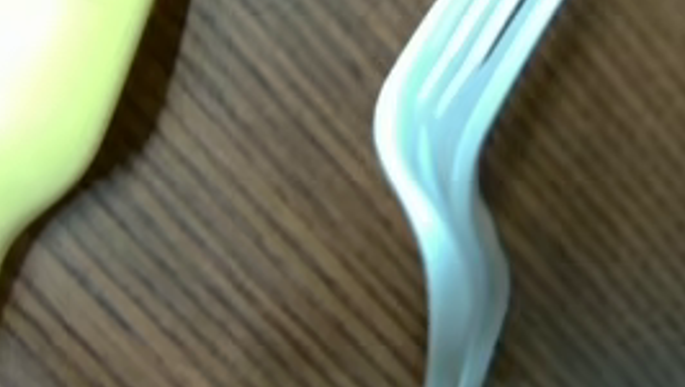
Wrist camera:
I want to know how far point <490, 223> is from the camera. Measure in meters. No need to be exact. 0.11 meters
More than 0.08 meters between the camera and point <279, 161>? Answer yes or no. yes
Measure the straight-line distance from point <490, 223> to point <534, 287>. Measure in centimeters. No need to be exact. 1 centimeter
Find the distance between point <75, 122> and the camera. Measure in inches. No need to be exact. 4 inches
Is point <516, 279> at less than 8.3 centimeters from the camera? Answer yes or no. no
